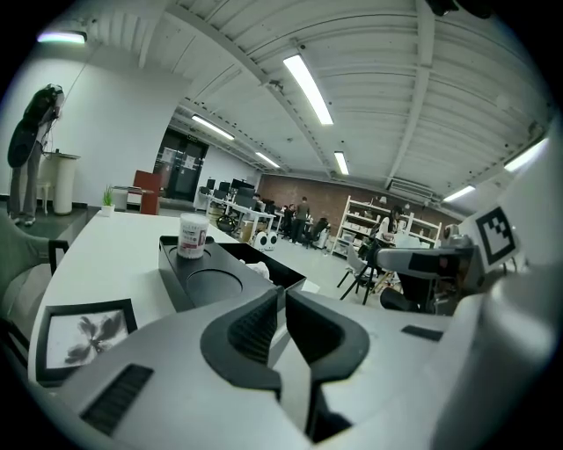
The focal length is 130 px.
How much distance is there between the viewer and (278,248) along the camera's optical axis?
135.09 inches

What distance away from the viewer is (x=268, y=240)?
2.861 meters

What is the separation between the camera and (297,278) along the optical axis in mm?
331

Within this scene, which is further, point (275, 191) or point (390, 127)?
point (275, 191)

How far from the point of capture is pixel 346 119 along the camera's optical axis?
1989 millimetres

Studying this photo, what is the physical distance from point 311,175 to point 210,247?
545.0 cm

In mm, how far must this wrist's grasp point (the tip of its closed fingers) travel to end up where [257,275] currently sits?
150

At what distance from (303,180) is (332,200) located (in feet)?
4.770

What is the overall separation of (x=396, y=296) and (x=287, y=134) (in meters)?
4.019

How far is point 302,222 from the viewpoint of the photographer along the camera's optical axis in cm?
423.2

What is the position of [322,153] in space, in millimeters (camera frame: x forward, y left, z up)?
(3621, -1254, 2182)

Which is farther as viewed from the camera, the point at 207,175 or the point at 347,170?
the point at 207,175

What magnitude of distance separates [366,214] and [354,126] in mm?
2762

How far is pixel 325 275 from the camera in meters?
2.517

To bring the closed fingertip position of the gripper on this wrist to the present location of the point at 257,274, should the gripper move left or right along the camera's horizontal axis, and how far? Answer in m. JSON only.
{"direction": "left", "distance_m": 0.053}

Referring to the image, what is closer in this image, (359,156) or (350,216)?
(359,156)

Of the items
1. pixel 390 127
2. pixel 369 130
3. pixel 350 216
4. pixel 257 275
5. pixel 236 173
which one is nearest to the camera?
pixel 257 275

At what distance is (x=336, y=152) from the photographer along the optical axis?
8.769ft

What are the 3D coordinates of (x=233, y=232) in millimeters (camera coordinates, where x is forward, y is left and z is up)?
(3279, 1205, -178)

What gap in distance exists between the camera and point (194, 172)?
4426 mm

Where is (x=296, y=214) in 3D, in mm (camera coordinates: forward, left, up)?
(4161, -509, 337)

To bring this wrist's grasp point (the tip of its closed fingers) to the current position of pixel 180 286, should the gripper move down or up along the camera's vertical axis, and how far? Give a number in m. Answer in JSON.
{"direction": "down", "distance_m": 0.029}

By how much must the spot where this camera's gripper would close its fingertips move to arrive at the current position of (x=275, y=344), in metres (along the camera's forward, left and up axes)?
(0.076, 0.017, -0.156)

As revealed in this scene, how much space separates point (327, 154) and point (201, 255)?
4.287m

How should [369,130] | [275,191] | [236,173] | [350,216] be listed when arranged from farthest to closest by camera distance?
1. [275,191]
2. [236,173]
3. [350,216]
4. [369,130]

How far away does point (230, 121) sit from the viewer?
303.8 centimetres

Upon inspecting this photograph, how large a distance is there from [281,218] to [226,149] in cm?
335.3
